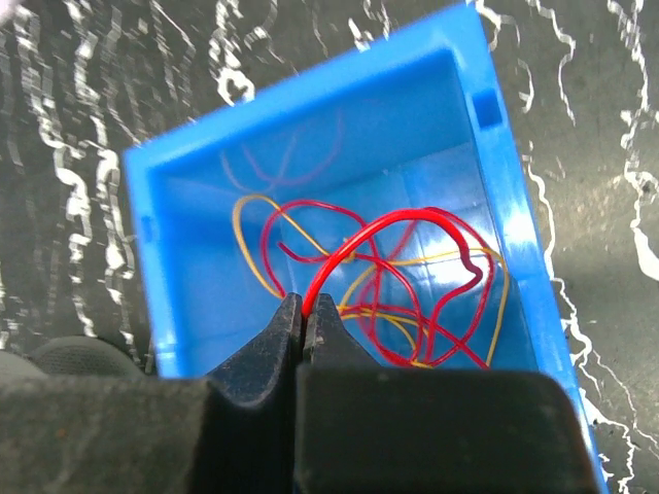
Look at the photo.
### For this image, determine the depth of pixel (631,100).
The camera is separated from pixel (631,100) by 0.219m.

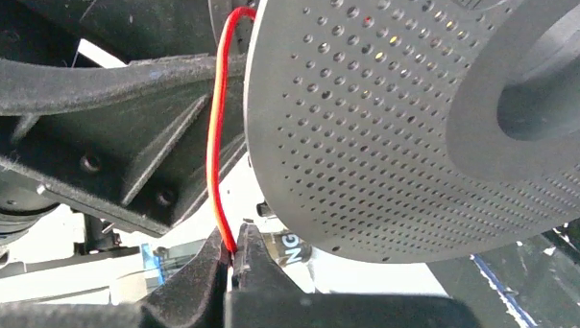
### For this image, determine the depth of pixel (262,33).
The camera is separated from pixel (262,33) by 0.085m.

